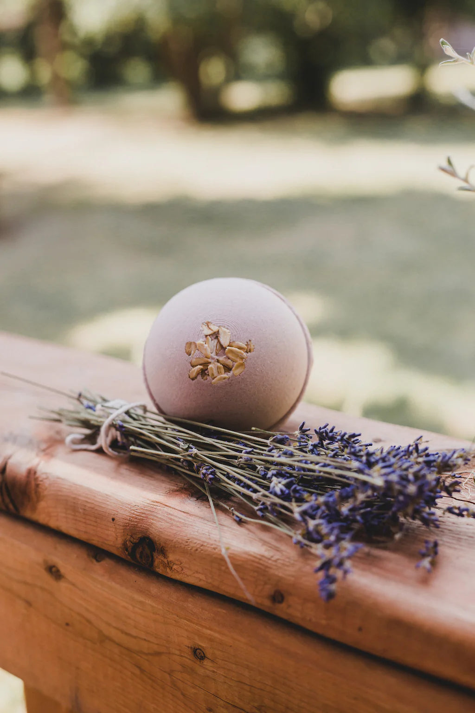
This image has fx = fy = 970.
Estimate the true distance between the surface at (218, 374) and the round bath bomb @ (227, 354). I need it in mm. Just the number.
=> 9
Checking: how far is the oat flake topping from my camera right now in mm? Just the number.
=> 388
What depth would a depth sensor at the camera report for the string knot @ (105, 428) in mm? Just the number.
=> 400
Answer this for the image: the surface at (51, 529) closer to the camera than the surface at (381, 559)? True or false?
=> false
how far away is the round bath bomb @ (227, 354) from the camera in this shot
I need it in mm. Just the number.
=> 386
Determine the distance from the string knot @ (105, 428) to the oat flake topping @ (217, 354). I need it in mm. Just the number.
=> 57
